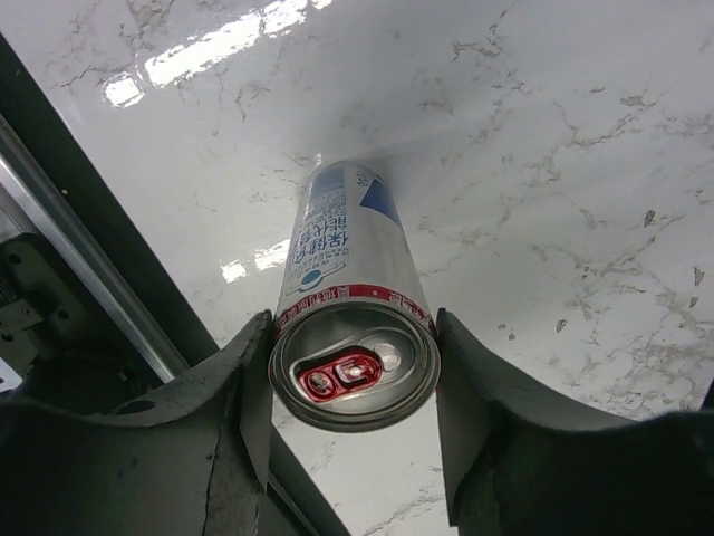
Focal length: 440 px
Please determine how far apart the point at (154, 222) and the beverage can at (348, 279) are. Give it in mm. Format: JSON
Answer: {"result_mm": 170}
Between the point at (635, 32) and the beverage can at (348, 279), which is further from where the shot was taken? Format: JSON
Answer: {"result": "point at (635, 32)"}
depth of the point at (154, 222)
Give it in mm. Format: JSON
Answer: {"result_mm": 245}
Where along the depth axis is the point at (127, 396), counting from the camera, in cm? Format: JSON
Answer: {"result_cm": 27.3}
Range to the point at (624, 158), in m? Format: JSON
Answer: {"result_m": 0.242}
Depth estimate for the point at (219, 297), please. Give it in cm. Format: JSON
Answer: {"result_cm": 27.0}
